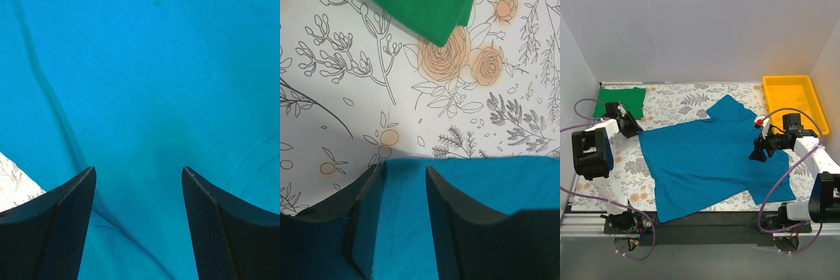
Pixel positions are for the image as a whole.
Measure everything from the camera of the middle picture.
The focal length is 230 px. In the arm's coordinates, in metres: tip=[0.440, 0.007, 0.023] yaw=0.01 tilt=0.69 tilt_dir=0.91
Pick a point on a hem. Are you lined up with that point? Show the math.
Hem: at (385, 221)
Spot straight below the gripper: (396, 164)
Error right in the picture ~ -0.009 m
Error up in the picture ~ -0.045 m
Picture right, in the arm's axes = (cos(yaw), sin(yaw)) = (cos(0.01), sin(0.01)) = (1.000, 0.010)
Picture up, in the arm's axes = (-sin(yaw), cos(yaw)) = (-0.010, 1.000)
Move = error right * picture right + error up * picture up = -0.009 * (1.000, 0.010) + (-0.045) * (-0.010, 1.000) = (-0.009, -0.045) m
Goal = tip + move = (0.440, 0.007) + (-0.009, -0.045) = (0.431, -0.038) m
Distance to move = sqrt((-0.009)**2 + (-0.045)**2) = 0.046 m
Lined up (within 0.02 m)? 0.046 >= 0.02, so no
